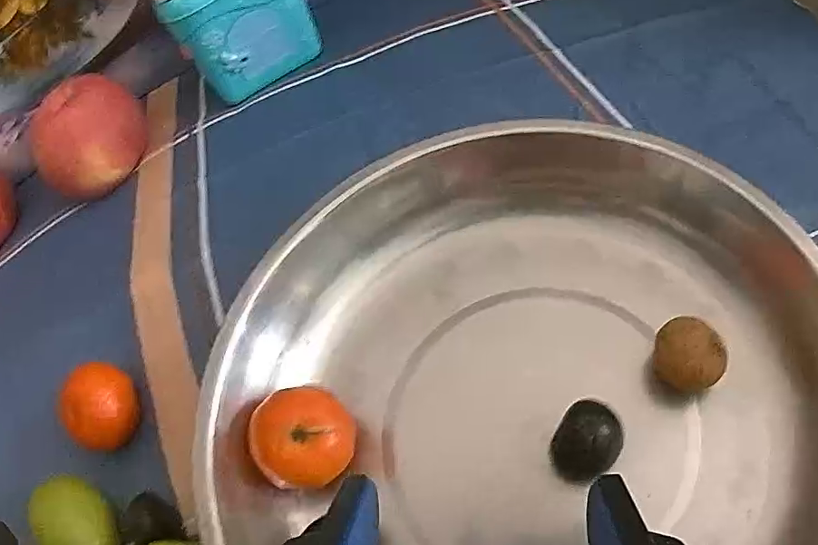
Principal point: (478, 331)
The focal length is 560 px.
Input: Determine the vector, in meters, from the camera's origin to the tangerine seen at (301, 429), with components along x right, y up, z backward.
Output: [-0.059, -0.028, -0.176]
